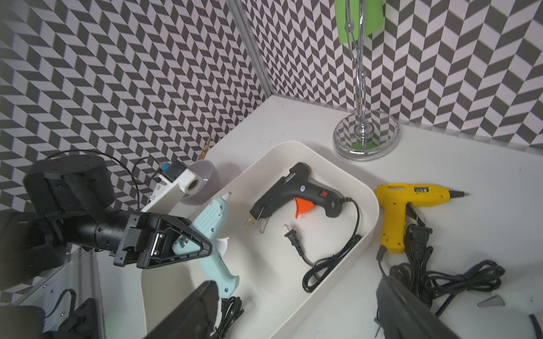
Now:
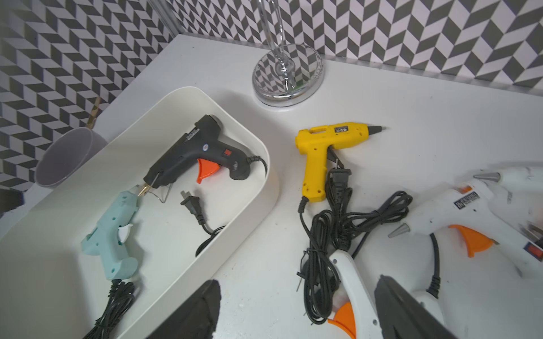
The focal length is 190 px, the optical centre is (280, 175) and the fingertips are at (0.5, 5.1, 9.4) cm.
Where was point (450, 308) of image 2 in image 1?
out of view
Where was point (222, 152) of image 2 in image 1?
[319, 193]
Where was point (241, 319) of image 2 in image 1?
out of view
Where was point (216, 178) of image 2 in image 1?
[310, 215]
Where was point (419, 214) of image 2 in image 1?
[515, 290]
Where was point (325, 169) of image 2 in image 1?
[404, 224]
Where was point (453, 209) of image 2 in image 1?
out of view
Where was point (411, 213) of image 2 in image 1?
[505, 286]
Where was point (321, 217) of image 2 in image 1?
[399, 269]
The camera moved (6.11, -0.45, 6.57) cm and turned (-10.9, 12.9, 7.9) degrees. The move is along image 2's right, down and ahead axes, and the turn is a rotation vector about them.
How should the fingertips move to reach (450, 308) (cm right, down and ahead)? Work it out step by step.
Same point in image 1: out of view, so can't triangulate
Estimated depth ≈ 19.9 cm
Right of the camera ≈ 17.9 cm
Down from the camera ≈ 13.1 cm
From the fingertips = (right, down, depth) - fingertips = (17.9, 13.1, 19.9) - (0.5, 5.1, 9.4) = (17.4, 8.0, 10.5) cm
Between the fingers? no
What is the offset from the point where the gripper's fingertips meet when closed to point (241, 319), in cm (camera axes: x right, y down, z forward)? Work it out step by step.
Same point in image 1: out of view, so can't triangulate
Estimated depth ≈ 23.5 cm
Right of the camera ≈ -4.9 cm
Down from the camera ≈ 16.7 cm
From the fingertips = (right, down, depth) - fingertips = (-4.9, 16.7, 23.5) - (0.5, 5.1, 9.4) = (-5.4, 11.6, 14.1) cm
Between the fingers? no
